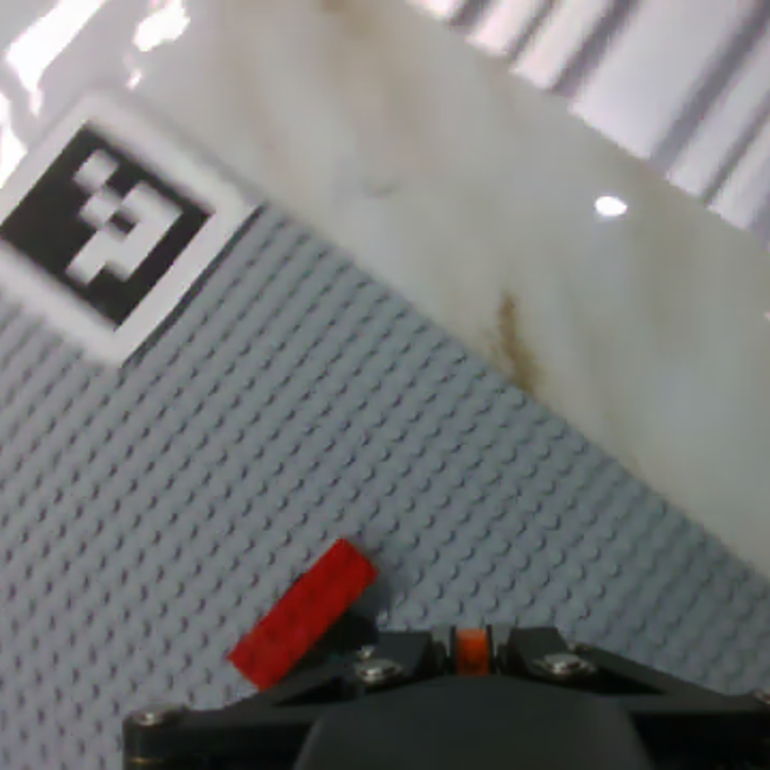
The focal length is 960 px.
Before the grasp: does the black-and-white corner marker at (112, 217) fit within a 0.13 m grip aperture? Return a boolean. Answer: True
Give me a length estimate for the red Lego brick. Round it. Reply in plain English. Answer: Around 0.05 m, longest side.
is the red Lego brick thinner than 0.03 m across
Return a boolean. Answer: True
